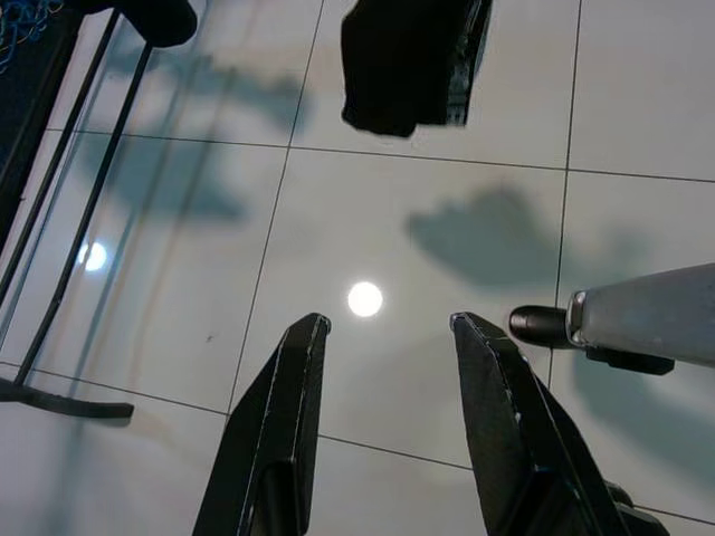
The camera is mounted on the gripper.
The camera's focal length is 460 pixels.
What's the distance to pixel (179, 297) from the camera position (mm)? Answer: 911 millimeters
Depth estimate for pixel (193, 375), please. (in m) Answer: 0.865 meters
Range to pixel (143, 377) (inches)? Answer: 34.7 inches
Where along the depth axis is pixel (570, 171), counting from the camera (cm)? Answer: 85.5 centimeters
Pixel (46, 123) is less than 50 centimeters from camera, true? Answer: no
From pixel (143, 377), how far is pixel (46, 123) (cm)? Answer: 68.3 centimeters
